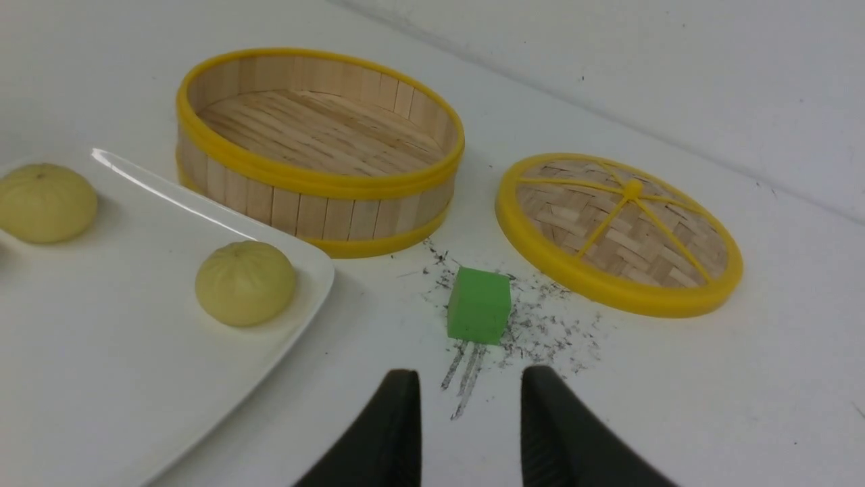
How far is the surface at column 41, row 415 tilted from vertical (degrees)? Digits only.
89
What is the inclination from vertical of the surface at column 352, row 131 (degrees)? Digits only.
89
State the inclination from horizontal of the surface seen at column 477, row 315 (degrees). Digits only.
84
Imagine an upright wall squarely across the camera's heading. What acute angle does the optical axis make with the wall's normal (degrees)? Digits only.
36
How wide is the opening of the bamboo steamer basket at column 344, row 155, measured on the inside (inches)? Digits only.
8
